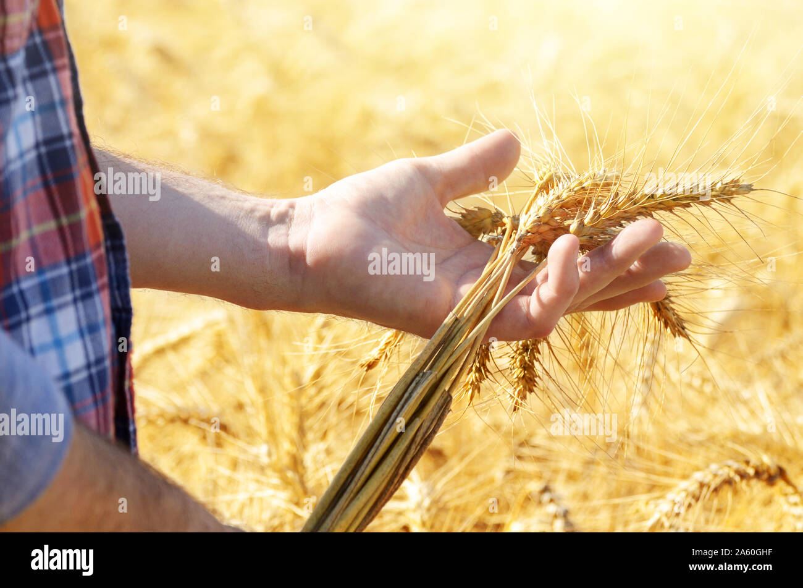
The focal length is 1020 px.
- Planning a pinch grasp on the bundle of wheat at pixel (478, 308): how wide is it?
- I'd say 0.086 m.
